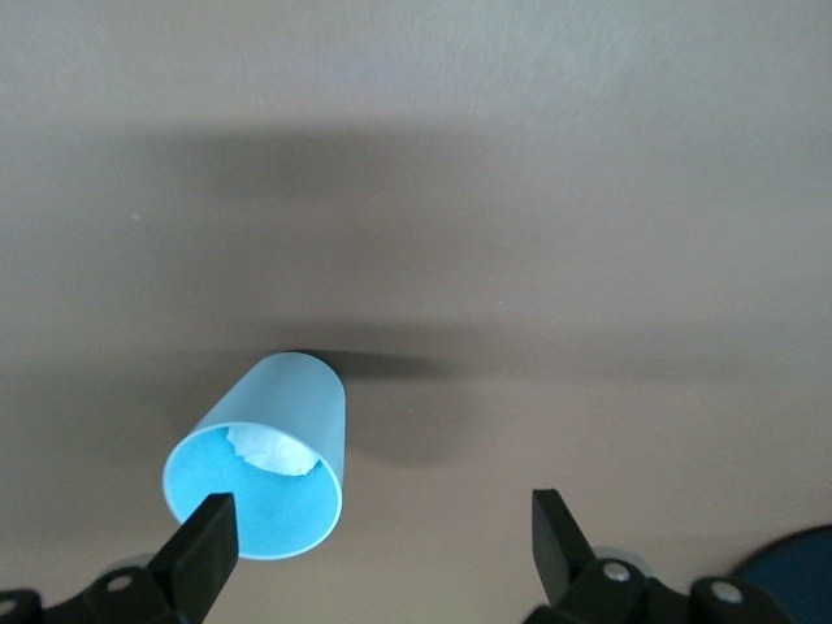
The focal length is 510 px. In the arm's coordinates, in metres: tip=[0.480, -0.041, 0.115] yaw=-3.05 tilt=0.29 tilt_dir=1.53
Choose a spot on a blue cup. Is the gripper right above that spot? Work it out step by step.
Blue cup: at (290, 395)
Going straight down, the gripper lands at: (404, 342)
Gap right in the picture ≈ -0.048 m
Gap up in the picture ≈ -0.001 m
Picture right, in the arm's axes = (cos(yaw), sin(yaw)) = (cos(-3.05), sin(-3.05)) = (-0.996, -0.091)
Picture up, in the arm's axes = (-sin(yaw), cos(yaw)) = (0.091, -0.996)
Move = gap right × picture right + gap up × picture up = -0.048 × (-0.996, -0.091) + (-0.001) × (0.091, -0.996) = (0.048, 0.005) m
Goal = tip + move = (0.480, -0.041) + (0.048, 0.005) = (0.528, -0.036) m
Length of the move = √(0.048² + 0.005²) = 0.048 m
Lined up (within 0.02 m)? 0.048 ≥ 0.02, so no
